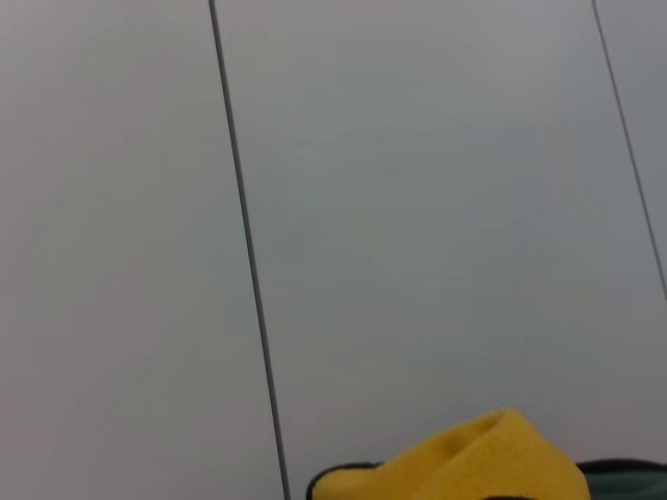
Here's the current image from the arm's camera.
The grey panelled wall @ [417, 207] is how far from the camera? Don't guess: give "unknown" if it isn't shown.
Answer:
Approximately 46 centimetres.
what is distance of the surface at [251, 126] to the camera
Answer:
Approximately 43 centimetres.
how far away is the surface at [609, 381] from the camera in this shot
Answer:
Approximately 49 centimetres.
